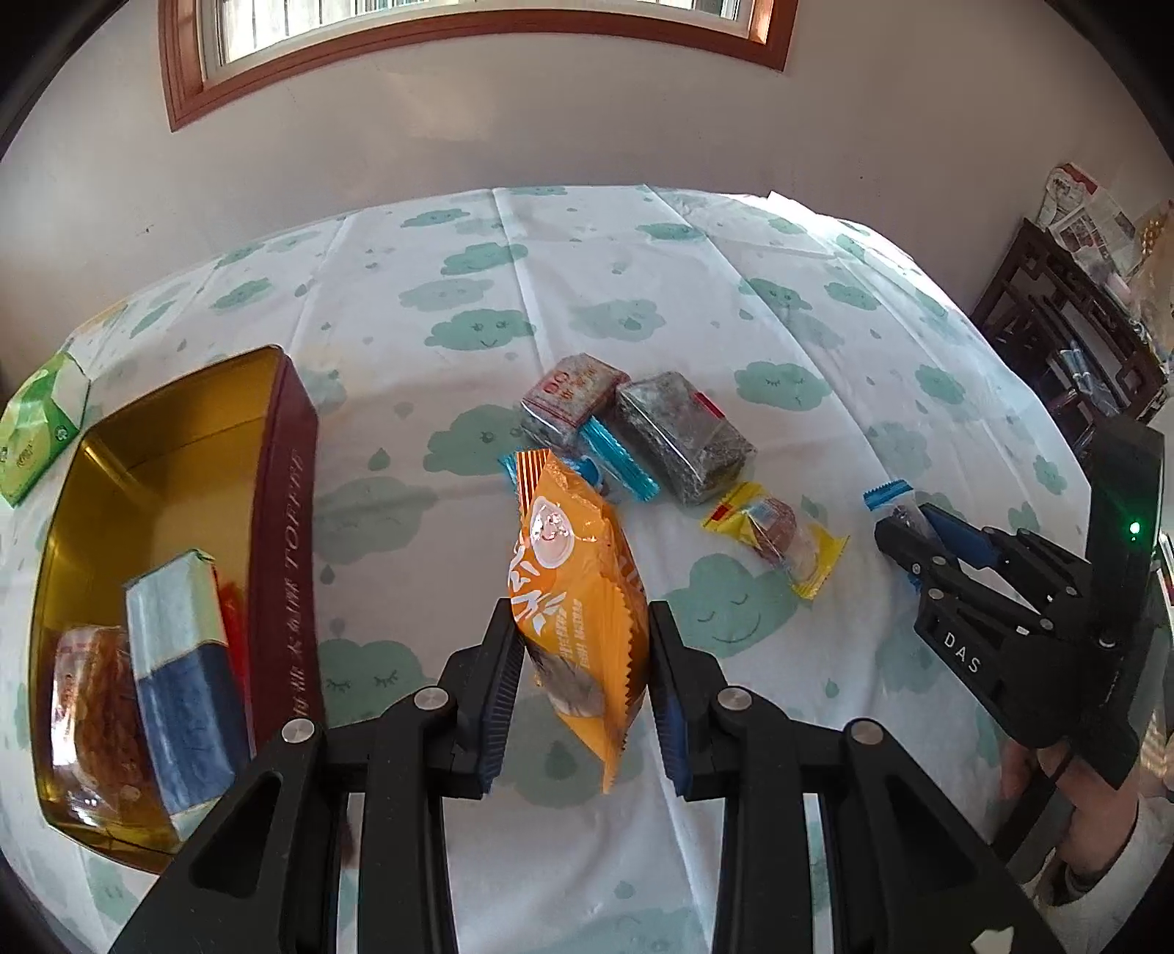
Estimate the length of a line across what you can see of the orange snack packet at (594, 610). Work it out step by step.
Physical span ~ 3.0 cm
Endpoints: (522, 635), (645, 594)
Span in the image = sqrt((645 - 522)**2 + (635 - 594)**2) = 130 px
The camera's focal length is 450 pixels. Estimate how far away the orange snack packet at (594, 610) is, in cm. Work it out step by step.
Depth = focal length * physical span / span in the image = 450 * 3.0 / 130 = 10.4 cm
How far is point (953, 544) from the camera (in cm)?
17.9
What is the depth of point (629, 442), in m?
0.214
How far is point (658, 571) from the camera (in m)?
0.186
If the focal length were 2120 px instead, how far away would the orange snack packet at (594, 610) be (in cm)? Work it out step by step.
Depth = focal length * physical span / span in the image = 2120 * 3.0 / 130 = 48.9 cm
